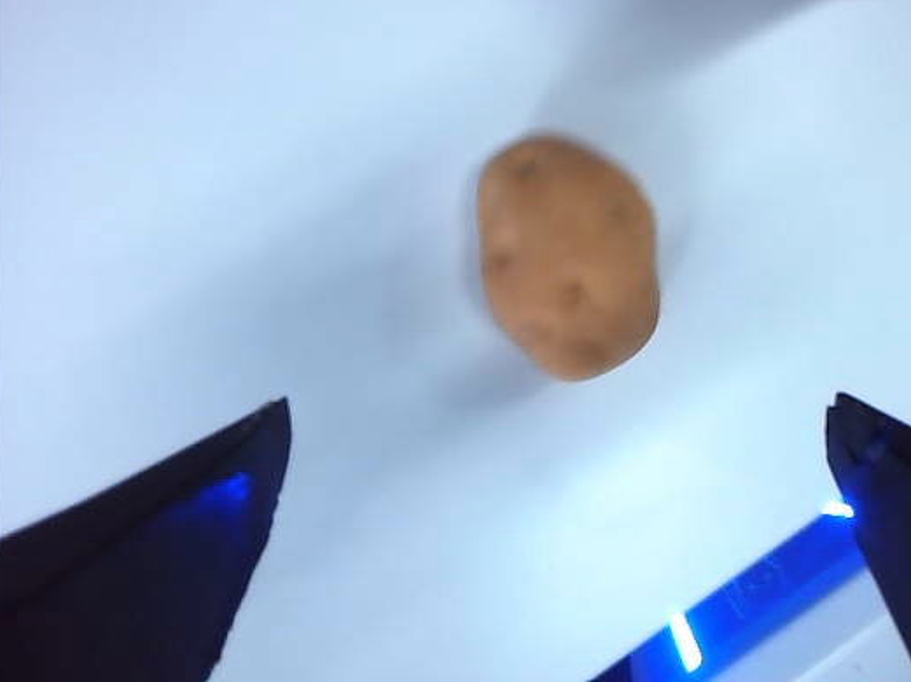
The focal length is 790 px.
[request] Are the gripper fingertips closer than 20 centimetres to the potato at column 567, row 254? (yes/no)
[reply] yes
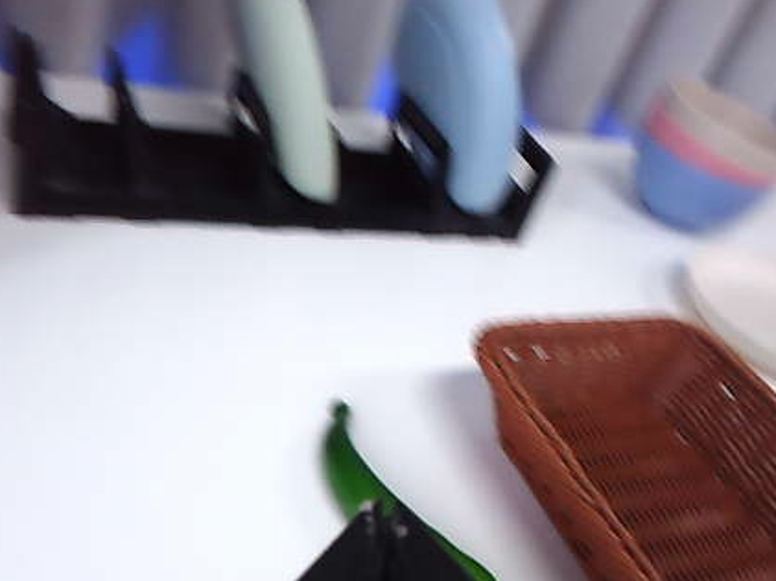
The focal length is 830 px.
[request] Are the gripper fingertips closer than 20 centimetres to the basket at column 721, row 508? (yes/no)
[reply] no
